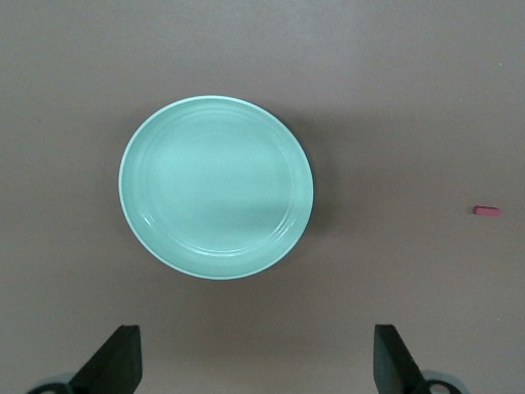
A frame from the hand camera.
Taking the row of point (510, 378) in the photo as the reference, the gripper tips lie above it.
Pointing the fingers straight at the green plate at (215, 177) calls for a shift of 63 millimeters left and 47 millimeters up.
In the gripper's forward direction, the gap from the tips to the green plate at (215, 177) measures 265 millimeters.
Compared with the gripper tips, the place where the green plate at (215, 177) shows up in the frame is higher.
